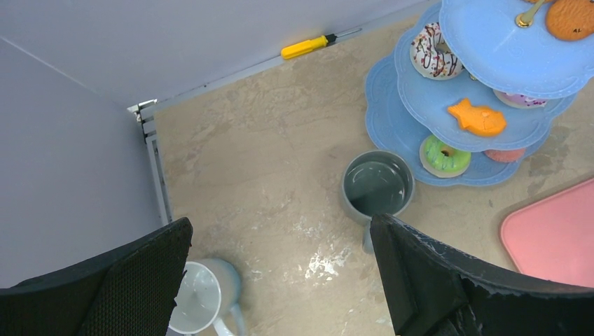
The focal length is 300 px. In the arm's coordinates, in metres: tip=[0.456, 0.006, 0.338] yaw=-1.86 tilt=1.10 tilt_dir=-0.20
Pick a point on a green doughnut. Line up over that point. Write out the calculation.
Green doughnut: pixel (446, 161)
Spot straight below the gripper: (330, 241)
Offset right in the image ≈ 0.164 m
Offset up in the image ≈ 0.104 m
Image right, in the arm's axes = (cos(yaw), sin(yaw)) = (cos(-1.86), sin(-1.86)) = (-0.285, -0.958)
Image up, in the arm's axes = (-sin(yaw), cos(yaw)) = (0.958, -0.285)
Move = offset right · image right + offset up · image up = 0.164 · (-0.285, -0.958) + 0.104 · (0.958, -0.285) = (0.053, -0.187) m
Goal = tip + move = (0.456, 0.006) + (0.053, -0.187) = (0.509, -0.181) m
Distance to move = √(0.053² + (-0.187)²) = 0.194 m
Already lined up (within 0.02 m)? 0.194 ≥ 0.02, so no
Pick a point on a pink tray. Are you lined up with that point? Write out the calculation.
Pink tray: pixel (547, 231)
Spot straight below the gripper: (330, 241)
Offset right in the image ≈ 0.298 m
Offset up in the image ≈ 0.011 m
Image right, in the arm's axes = (cos(yaw), sin(yaw)) = (cos(-1.86), sin(-1.86)) = (-0.285, -0.958)
Image up, in the arm's axes = (-sin(yaw), cos(yaw)) = (0.958, -0.285)
Move = offset right · image right + offset up · image up = 0.298 · (-0.285, -0.958) + 0.011 · (0.958, -0.285) = (-0.074, -0.289) m
Goal = tip + move = (0.456, 0.006) + (-0.074, -0.289) = (0.382, -0.283) m
Distance to move = √((-0.074)² + (-0.289)²) = 0.298 m
Lined up (within 0.02 m)? 0.298 ≥ 0.02, so no
